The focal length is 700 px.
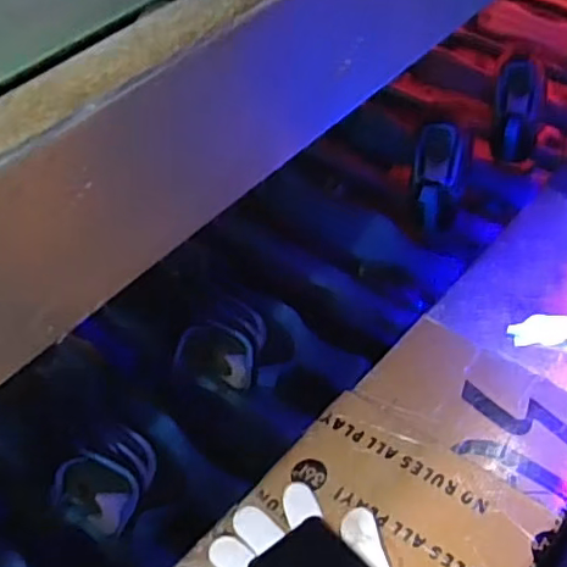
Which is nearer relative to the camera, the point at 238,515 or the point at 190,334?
the point at 238,515

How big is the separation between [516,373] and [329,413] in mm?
201

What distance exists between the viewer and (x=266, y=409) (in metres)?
0.754

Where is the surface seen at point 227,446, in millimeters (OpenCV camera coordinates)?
(-73, 219, 926)

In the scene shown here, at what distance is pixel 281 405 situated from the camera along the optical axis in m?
0.752

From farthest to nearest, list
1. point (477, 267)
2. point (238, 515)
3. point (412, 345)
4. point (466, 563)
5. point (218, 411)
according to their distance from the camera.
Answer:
point (218, 411) → point (477, 267) → point (412, 345) → point (238, 515) → point (466, 563)

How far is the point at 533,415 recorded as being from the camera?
2.169ft

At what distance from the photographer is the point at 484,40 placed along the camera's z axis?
4.284 feet

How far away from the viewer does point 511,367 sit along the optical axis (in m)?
0.707

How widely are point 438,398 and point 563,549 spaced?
232 millimetres

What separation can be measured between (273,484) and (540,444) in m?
0.261

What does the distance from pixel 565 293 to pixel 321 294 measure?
13.65 inches

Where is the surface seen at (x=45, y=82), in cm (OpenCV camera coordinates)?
(-10.4, -8.8, 34.5)

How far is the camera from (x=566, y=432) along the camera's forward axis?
0.641 m

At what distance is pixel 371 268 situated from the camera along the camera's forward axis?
3.434 feet

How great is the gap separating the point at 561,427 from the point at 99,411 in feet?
1.560

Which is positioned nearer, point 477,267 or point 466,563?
point 466,563

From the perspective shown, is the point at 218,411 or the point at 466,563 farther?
the point at 218,411

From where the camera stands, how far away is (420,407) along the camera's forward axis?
2.233ft

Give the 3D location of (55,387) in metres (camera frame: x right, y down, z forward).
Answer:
(-0.238, 0.114, 0.776)

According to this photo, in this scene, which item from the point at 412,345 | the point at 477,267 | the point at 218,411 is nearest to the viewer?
the point at 412,345

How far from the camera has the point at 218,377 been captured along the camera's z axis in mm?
772

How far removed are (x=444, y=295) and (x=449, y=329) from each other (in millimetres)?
54
